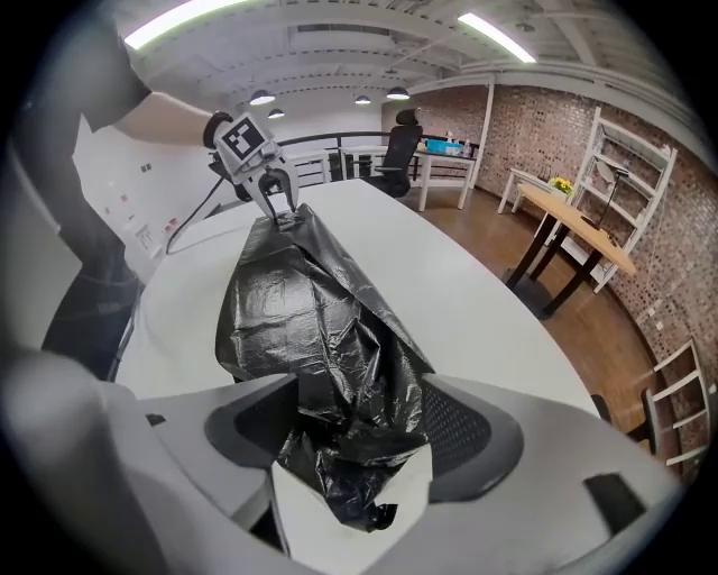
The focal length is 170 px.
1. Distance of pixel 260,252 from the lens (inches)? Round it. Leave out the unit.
9
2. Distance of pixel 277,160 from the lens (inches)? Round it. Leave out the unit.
10
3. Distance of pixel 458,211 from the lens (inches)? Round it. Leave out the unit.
85
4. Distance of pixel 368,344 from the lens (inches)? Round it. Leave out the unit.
5
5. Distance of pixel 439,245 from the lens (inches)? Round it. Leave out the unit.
10
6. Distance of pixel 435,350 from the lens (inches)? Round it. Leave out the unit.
5
